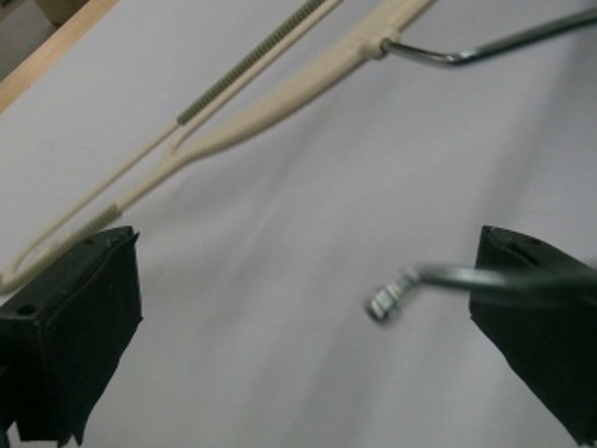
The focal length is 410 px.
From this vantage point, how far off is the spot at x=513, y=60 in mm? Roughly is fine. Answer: Approximately 257 millimetres.
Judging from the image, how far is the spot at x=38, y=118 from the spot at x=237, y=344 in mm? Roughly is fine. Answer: Approximately 282 millimetres.
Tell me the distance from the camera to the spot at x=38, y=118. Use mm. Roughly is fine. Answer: Approximately 332 millimetres.
